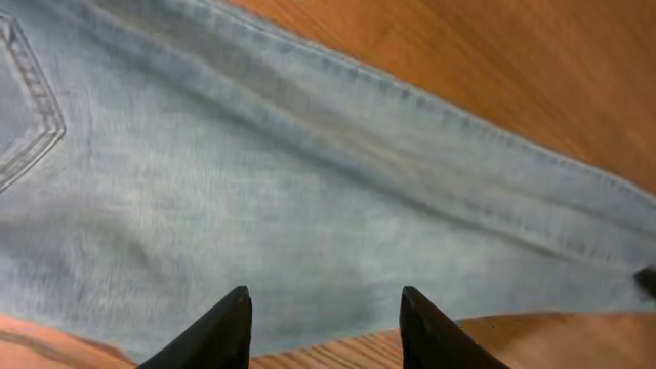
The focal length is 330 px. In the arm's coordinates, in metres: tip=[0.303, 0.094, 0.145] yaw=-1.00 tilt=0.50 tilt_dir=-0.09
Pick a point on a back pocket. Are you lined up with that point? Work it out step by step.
Back pocket: at (26, 114)
Where the gripper would land: (258, 217)
Offset right in the image ≈ -0.137 m
Offset up in the image ≈ 0.068 m
Image right, in the arm's axes = (cos(yaw), sin(yaw)) = (cos(-1.00), sin(-1.00)) = (0.540, -0.841)
Image up, in the arm's axes = (-sin(yaw), cos(yaw)) = (0.841, 0.540)
Move = offset right · image right + offset up · image up = -0.137 · (0.540, -0.841) + 0.068 · (0.841, 0.540) = (-0.017, 0.152) m
New position = tip + move = (0.303, 0.094) + (-0.017, 0.152) = (0.286, 0.246) m
Distance to move = √((-0.017)² + 0.152²) = 0.153 m
Lined up (within 0.02 m)? 0.153 ≥ 0.02, so no
